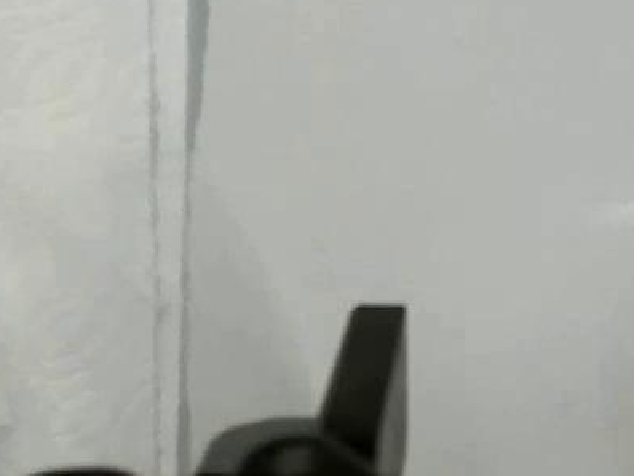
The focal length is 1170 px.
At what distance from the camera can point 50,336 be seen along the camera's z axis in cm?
35.1

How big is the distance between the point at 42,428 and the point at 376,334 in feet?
0.793

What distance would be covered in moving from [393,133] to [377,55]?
2.3 cm

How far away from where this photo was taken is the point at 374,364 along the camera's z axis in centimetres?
13.8

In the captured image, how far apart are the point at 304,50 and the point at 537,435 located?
0.486 ft

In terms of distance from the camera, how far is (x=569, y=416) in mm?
368

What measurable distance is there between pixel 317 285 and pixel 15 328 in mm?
85

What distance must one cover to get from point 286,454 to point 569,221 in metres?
0.231

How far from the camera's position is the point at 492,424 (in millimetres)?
369

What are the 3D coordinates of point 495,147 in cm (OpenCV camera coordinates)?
(5.0, -2.5, 32.2)

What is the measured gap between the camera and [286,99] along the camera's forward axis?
1.037ft

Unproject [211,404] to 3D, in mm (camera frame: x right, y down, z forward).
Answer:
(-31, 51, 366)

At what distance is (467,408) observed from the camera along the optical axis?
14.42 inches

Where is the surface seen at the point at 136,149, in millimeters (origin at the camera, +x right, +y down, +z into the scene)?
(-47, -24, 322)

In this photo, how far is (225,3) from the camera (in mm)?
303

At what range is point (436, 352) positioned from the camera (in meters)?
0.356

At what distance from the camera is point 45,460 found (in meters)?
0.372

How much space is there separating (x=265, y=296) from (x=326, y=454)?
9.02 inches
